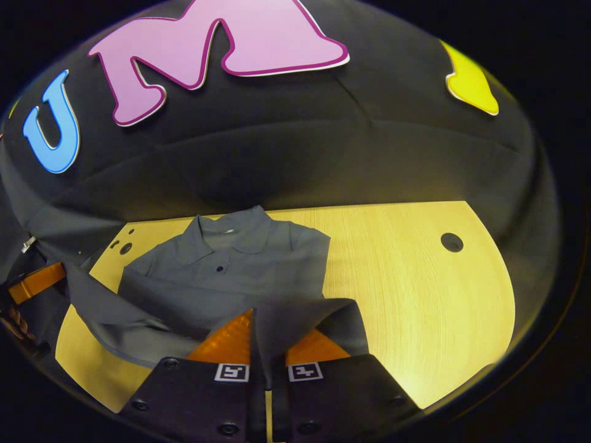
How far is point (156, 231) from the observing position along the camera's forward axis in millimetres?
481

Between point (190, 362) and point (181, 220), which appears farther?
point (181, 220)

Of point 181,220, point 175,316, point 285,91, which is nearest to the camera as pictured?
point 285,91

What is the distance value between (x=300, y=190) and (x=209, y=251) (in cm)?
23.2

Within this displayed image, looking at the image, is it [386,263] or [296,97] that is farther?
[386,263]

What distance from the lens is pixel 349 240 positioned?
13.86 inches

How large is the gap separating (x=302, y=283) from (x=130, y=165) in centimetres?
40.5

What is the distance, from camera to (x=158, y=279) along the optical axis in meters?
0.311

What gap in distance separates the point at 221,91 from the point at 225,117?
4.6cm

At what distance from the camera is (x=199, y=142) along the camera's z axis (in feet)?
0.838

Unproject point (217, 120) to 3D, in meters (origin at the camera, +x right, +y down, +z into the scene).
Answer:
(-0.101, -0.160, 0.224)

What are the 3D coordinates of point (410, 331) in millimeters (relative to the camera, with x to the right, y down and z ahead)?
(168, 165, 198)

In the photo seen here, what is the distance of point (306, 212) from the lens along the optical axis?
430mm

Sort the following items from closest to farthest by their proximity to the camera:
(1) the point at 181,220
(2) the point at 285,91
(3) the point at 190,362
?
(3) the point at 190,362 → (2) the point at 285,91 → (1) the point at 181,220

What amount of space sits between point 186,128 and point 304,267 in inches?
11.64

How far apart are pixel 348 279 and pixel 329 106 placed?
28.0 centimetres

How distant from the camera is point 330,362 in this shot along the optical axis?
0.067 m

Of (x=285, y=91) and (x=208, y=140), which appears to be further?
(x=208, y=140)

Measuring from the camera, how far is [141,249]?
428mm

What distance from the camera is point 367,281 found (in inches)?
11.02

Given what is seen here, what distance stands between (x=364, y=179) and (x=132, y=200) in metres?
0.558

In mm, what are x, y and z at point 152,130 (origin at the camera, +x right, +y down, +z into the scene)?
(-213, -166, 216)

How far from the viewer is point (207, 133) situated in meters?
0.241
